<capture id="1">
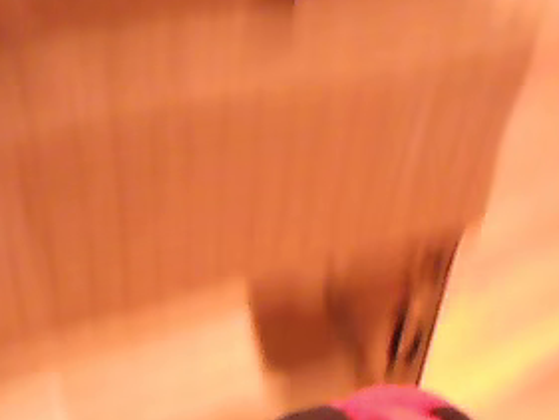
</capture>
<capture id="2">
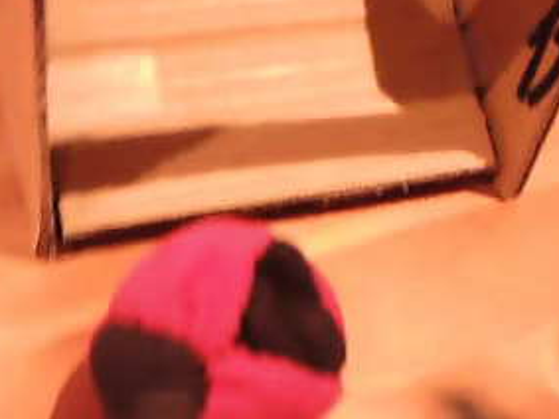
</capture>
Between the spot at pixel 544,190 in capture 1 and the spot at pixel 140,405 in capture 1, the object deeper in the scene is the spot at pixel 544,190 in capture 1.
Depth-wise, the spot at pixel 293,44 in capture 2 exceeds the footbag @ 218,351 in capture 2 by nine centimetres.
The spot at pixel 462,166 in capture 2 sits twenty-eight centimetres from the camera.
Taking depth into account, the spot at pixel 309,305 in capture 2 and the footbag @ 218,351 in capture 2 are two centimetres apart.
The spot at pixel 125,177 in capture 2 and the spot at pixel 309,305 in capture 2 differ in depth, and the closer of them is the spot at pixel 309,305 in capture 2.
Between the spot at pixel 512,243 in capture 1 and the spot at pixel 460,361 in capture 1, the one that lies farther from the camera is the spot at pixel 512,243 in capture 1.
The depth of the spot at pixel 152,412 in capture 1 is twenty-four centimetres.
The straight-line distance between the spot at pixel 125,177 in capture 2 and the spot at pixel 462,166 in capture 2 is eleven centimetres.
